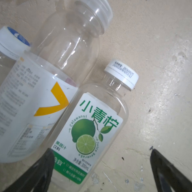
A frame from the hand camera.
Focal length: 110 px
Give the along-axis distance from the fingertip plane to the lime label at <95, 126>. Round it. 3 cm along the approach axis.
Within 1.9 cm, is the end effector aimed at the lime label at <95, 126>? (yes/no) Yes.
